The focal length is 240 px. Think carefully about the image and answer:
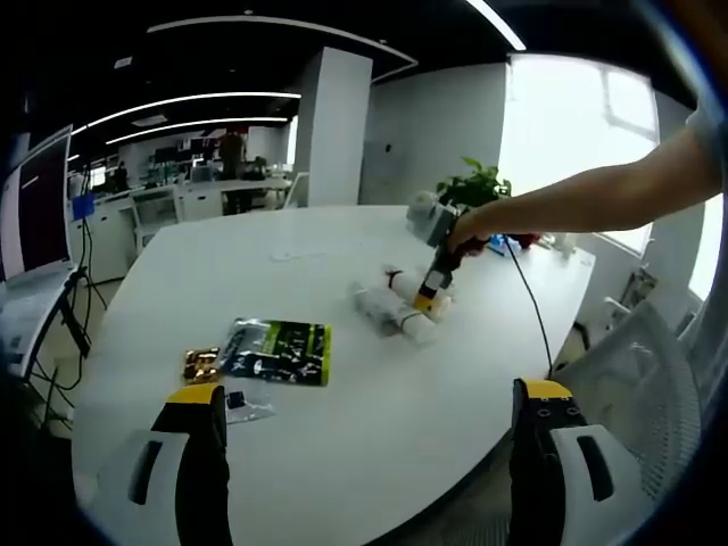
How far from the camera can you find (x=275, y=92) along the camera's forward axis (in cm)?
372.4

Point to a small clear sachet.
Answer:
(243, 404)

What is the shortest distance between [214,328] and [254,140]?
5876 millimetres

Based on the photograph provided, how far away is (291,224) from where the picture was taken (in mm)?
884

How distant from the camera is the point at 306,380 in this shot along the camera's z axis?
269 millimetres

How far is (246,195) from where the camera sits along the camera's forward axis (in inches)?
117.83

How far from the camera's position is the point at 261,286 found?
0.459 metres

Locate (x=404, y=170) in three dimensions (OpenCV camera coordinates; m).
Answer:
(0.490, -1.430, 3.112)

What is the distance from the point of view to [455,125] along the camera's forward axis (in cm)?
237.0

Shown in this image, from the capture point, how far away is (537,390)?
8.0 centimetres

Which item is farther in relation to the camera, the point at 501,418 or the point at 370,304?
the point at 370,304

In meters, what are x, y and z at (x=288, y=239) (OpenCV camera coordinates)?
(-0.255, -0.106, 0.728)

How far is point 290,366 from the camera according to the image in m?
0.284

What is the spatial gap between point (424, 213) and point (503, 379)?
0.275 metres

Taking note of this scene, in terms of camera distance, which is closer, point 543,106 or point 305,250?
point 305,250

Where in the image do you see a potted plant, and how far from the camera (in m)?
[477,182], 0.936 m

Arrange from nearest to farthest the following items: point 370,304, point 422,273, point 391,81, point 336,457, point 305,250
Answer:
1. point 336,457
2. point 370,304
3. point 422,273
4. point 305,250
5. point 391,81

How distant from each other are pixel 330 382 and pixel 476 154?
2797 millimetres

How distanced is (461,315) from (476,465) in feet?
0.964
